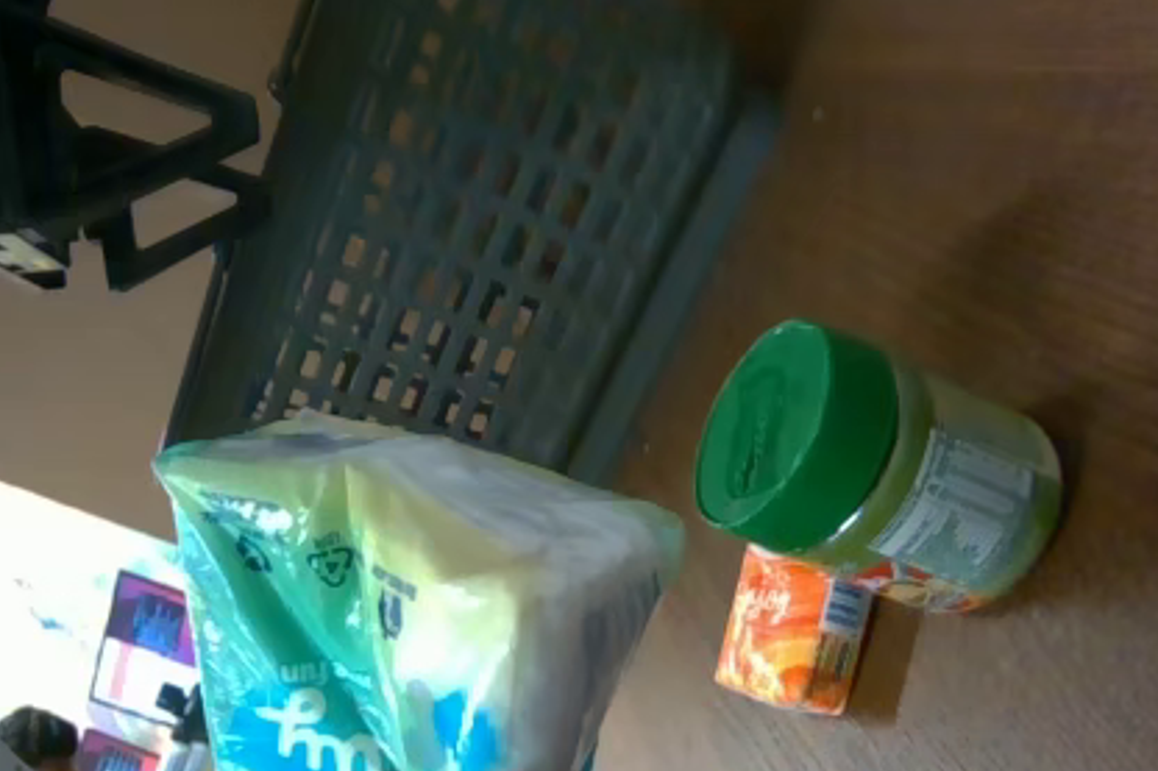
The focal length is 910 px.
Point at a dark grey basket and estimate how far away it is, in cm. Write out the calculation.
Position in the image: (519, 151)
Edge pixels: (266, 173), (689, 301)
Size in pixels = √((689 − 266)² + (301 − 173)²) = 442 px
Actual size ≈ 27.5 cm
Distance = focal length × actual size / size in pixels = 910 × 27.5 / 442 = 56.6 cm
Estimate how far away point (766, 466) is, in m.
0.253
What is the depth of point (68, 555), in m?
2.655
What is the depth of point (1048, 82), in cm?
32.6
